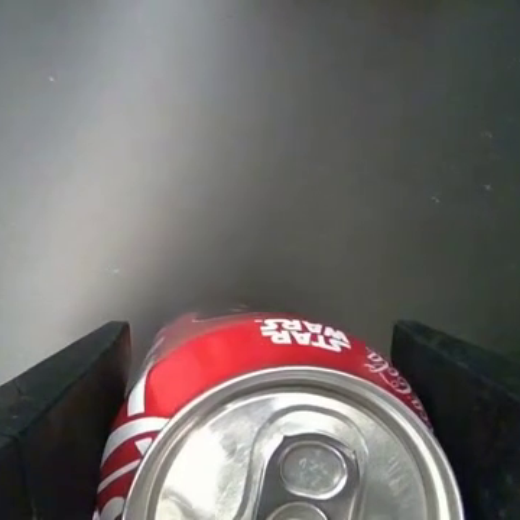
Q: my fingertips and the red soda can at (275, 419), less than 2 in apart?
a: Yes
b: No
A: a
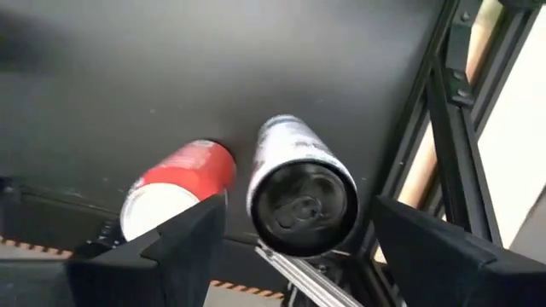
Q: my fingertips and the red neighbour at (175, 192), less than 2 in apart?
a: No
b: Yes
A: a
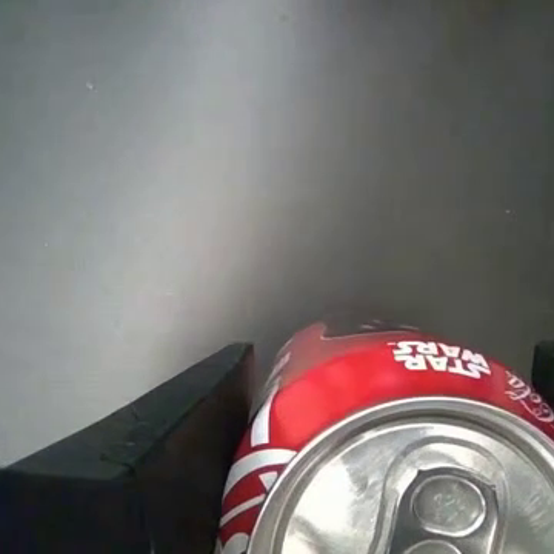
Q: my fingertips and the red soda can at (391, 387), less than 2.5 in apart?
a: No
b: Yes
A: b
